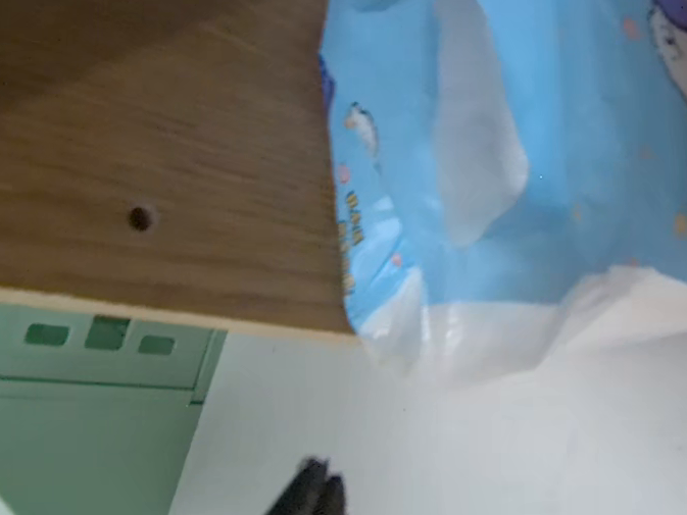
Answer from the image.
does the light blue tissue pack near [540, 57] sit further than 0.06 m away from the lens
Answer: yes
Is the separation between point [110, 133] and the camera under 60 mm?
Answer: no
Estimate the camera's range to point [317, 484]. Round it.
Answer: approx. 10 cm
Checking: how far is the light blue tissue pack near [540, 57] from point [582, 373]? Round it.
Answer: approx. 9 cm
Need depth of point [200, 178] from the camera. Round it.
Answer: approx. 16 cm
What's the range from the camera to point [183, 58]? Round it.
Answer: approx. 16 cm
